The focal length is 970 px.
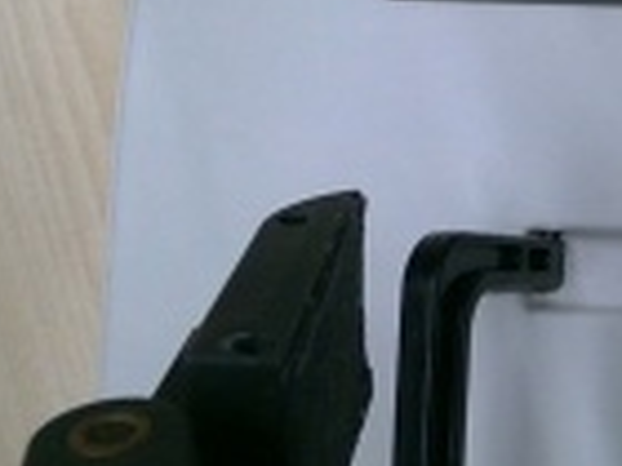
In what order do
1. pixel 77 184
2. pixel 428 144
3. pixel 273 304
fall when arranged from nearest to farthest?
pixel 273 304 < pixel 428 144 < pixel 77 184

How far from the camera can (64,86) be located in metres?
0.228

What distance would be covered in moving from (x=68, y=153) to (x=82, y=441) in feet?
0.538

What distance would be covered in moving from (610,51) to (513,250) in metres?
0.046

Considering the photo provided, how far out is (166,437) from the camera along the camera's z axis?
0.232 feet

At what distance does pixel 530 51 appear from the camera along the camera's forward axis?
18.2 centimetres

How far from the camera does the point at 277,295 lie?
0.085m

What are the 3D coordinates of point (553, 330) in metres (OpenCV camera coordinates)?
(0.046, 0.019, 0.181)

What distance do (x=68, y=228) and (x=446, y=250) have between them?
109 mm

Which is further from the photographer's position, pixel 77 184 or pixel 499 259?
pixel 77 184

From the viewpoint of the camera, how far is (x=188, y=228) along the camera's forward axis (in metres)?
0.194

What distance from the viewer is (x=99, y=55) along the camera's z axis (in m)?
0.227

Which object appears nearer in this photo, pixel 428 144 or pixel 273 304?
pixel 273 304

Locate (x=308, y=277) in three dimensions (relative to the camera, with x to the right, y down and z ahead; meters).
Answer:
(0.000, 0.004, 0.087)

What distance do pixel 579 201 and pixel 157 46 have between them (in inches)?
3.48

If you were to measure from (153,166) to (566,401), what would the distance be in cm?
9.2

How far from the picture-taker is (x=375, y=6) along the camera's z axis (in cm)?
18.8

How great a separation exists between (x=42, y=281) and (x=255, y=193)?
6.4 cm

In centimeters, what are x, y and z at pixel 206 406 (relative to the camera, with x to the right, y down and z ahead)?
(-0.8, 1.3, 7.5)

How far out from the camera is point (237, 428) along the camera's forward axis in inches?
2.96

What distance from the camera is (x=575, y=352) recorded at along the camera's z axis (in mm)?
180

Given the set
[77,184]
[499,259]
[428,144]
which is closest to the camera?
[499,259]

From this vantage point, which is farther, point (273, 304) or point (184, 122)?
point (184, 122)
